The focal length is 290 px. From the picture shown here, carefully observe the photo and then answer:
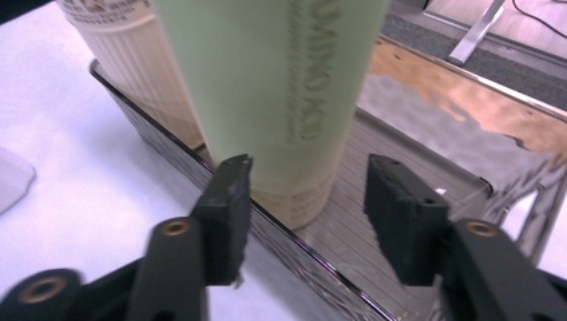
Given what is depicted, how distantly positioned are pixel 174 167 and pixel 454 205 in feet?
0.717

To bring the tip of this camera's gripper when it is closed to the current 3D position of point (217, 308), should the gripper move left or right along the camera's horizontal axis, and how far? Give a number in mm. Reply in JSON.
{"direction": "left", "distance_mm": 50}

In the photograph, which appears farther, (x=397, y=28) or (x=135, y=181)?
(x=397, y=28)

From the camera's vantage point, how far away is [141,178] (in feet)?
0.760

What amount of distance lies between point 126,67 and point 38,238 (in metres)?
0.147

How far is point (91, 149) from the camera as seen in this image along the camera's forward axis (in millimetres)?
247

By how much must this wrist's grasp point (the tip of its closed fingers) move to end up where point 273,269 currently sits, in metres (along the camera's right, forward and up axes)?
(-0.015, 0.082, -0.067)

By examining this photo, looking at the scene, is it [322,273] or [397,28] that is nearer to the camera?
[322,273]

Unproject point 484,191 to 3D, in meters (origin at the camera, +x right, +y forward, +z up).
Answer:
(0.154, 0.220, -0.024)

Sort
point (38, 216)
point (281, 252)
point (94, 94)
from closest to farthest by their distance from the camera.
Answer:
point (281, 252)
point (38, 216)
point (94, 94)

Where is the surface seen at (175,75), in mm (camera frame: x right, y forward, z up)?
(-67, 180, 53)

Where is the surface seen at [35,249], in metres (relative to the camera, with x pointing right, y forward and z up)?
(-0.174, 0.203, -0.063)

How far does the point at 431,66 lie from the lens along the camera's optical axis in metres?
0.193

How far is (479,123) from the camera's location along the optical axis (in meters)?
0.198

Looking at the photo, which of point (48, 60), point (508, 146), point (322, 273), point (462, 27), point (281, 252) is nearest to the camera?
point (322, 273)

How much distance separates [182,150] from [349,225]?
0.413 feet

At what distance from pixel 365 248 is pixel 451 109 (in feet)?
0.378

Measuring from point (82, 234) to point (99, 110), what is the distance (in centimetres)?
12.0

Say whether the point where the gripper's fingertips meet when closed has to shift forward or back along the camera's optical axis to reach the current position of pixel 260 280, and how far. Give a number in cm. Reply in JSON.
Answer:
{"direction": "forward", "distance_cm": 7.9}

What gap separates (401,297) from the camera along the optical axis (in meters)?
0.184

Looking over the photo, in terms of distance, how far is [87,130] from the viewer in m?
0.257

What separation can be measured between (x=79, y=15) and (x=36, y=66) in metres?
0.235

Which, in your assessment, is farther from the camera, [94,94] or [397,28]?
[397,28]

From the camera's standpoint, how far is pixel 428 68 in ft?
0.639

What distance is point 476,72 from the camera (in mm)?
1183

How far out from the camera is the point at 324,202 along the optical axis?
20.5 cm

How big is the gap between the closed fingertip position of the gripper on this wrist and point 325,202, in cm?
10.2
